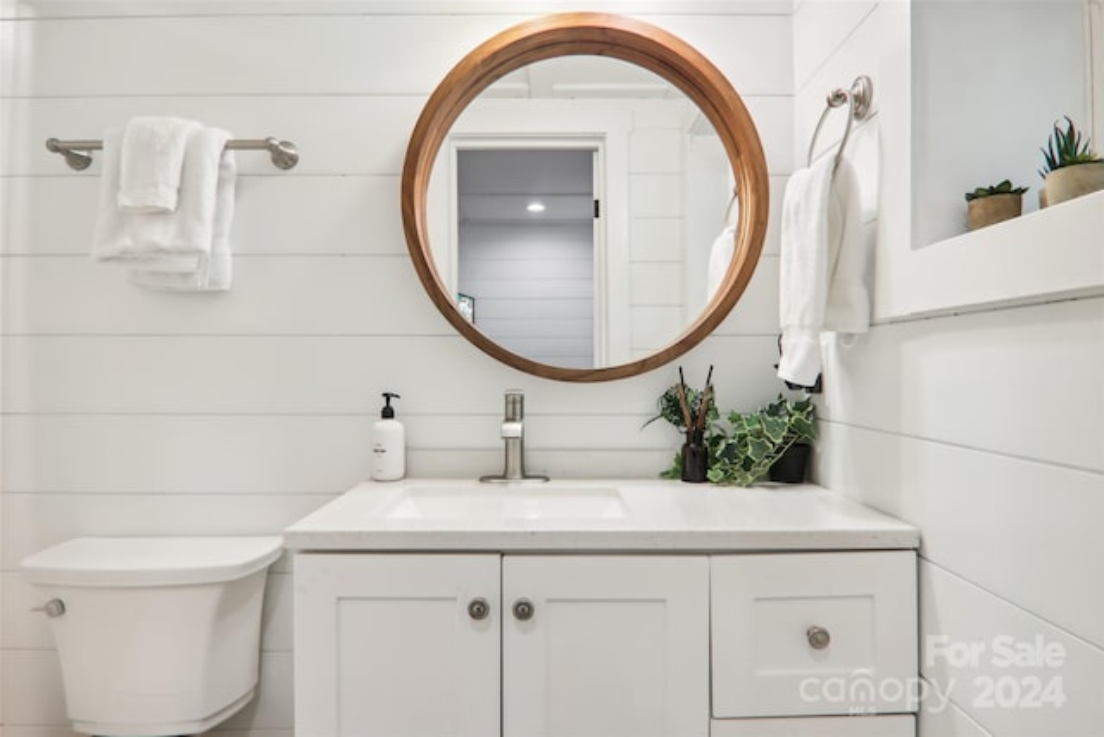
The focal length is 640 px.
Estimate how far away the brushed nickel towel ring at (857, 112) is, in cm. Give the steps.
Edge pixels: (869, 76), (806, 166)
True size: about 20.1 cm
Apparent size = sqrt((869 - 806)^2 + (166 - 76)^2) = 110 px
Depth = focal length * true size / apparent size = 640 * 20.1 / 110 = 116.9 cm
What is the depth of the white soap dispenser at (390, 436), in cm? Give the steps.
Edge pixels: (388, 391), (388, 481)
True size: about 20.1 cm
Apparent size = 481 - 391 = 90 px
Depth = focal length * true size / apparent size = 640 * 20.1 / 90 = 142.9 cm
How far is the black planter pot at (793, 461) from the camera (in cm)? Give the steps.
Edge pixels: (769, 468), (810, 467)
True size: about 9.0 cm
Apparent size = sqrt((810 - 769)^2 + (468 - 467)^2) = 41 px
Depth = focal length * true size / apparent size = 640 * 9.0 / 41 = 140.5 cm
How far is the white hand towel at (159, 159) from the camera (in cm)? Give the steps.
Edge pixels: (159, 117), (159, 212)
True size: about 20.2 cm
Apparent size = 212 - 117 = 95 px
Depth = focal length * true size / apparent size = 640 * 20.2 / 95 = 136.1 cm
